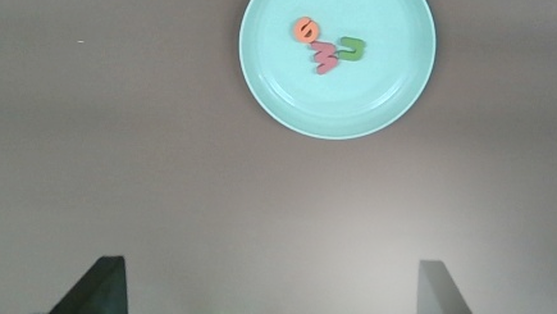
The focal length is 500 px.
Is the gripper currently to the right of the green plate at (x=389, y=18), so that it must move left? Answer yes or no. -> no
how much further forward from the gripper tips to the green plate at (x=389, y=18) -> 35.6 cm
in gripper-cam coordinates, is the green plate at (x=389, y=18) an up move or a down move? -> up
